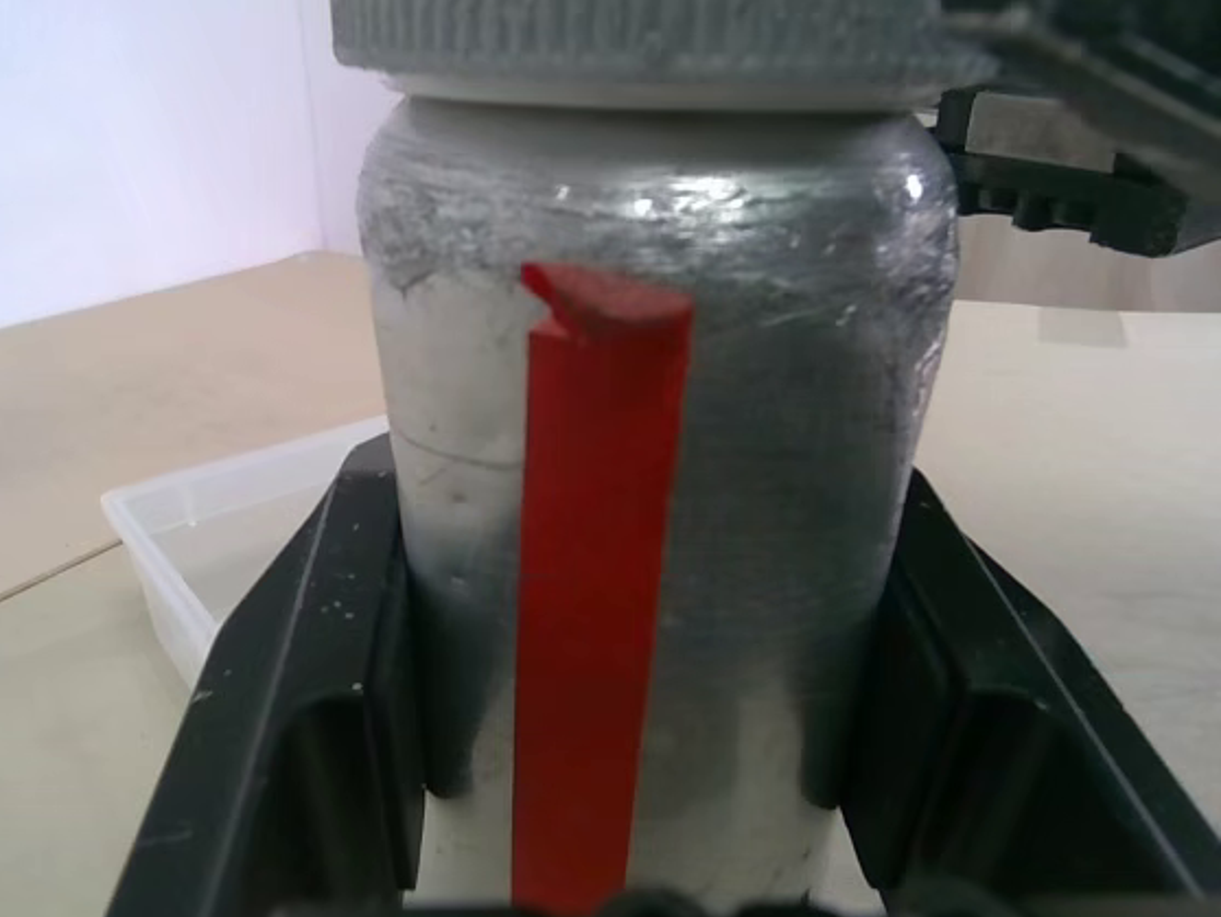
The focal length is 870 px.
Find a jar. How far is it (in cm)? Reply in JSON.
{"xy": [664, 467], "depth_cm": 5.6}
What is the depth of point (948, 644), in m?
0.060
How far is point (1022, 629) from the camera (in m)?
0.062
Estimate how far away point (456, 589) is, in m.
0.065
